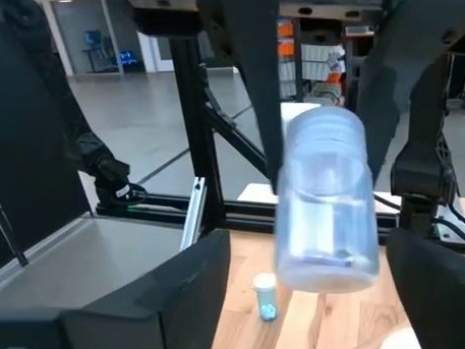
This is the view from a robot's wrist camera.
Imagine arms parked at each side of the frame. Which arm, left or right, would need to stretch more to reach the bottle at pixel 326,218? left
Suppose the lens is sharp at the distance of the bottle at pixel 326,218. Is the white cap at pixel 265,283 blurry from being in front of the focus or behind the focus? behind the focus
